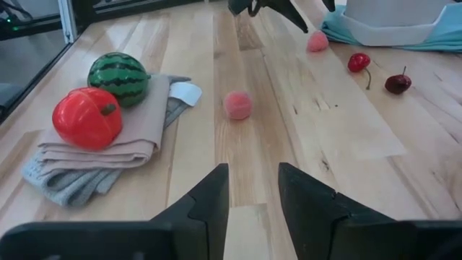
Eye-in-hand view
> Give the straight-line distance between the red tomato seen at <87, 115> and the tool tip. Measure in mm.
173
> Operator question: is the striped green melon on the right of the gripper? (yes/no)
No.
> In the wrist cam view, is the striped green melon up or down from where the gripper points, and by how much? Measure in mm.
26 up
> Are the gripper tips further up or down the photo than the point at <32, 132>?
Down.
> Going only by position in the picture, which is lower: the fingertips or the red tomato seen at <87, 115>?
The fingertips.
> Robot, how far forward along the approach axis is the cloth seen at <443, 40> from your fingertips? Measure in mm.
221
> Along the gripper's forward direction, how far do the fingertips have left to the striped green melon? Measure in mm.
149
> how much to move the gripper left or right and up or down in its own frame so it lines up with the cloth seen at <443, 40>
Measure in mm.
257 right / 61 up
